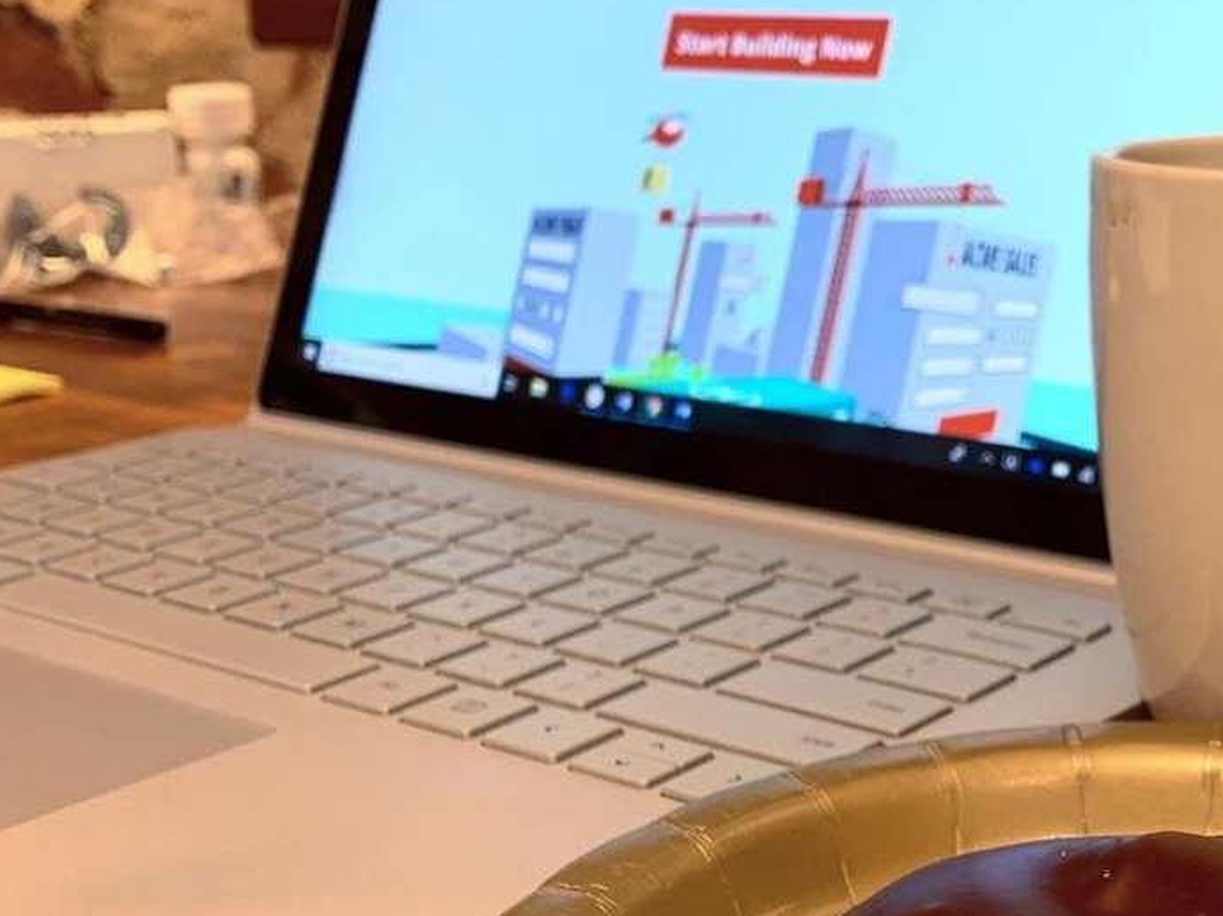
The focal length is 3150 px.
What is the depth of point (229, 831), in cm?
52.1
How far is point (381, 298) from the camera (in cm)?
75.4
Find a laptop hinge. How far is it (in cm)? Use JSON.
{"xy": [693, 504], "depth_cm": 69.1}
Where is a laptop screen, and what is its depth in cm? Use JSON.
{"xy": [848, 4], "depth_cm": 68.6}
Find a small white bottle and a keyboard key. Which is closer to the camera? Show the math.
Small white bottle: at (218, 144), depth ≈ 108.0 cm
Keyboard key: at (178, 631), depth ≈ 61.3 cm
Comparison: 61.3 < 108.0
Closer to the camera: keyboard key
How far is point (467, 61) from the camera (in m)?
0.75
